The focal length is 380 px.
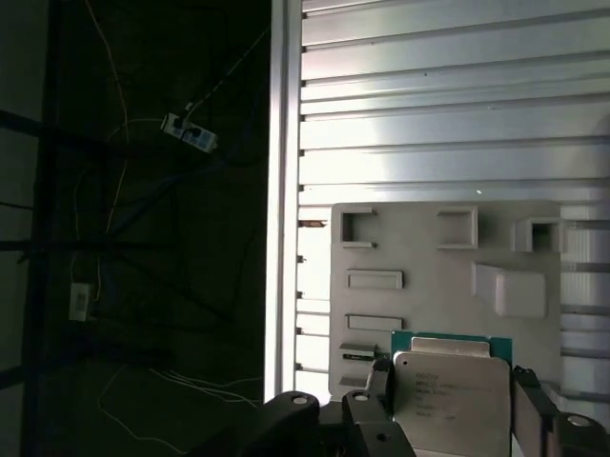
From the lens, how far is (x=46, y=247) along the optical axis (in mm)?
1114

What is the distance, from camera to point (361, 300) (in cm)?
38.8

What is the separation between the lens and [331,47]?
0.414m

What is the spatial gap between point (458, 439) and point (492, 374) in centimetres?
2.7

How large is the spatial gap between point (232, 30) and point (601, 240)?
4.180 feet

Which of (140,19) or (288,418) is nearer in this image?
(288,418)

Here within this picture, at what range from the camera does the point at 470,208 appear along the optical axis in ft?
1.088

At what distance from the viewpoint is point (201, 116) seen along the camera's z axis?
1.292 meters

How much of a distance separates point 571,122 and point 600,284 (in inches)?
5.92

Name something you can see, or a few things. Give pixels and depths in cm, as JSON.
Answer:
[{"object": "cpu", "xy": [448, 388], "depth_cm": 14.5}]

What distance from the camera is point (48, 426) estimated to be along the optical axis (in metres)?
1.418

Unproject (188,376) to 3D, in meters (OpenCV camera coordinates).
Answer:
(-0.386, 0.473, 1.263)

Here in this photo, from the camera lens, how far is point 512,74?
362 millimetres

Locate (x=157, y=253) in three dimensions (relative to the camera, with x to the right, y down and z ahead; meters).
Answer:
(-0.507, 0.063, 1.315)

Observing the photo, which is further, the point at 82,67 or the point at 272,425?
the point at 82,67

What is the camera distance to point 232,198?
1.249 m

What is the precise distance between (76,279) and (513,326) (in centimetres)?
148.3

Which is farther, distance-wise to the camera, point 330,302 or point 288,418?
point 330,302
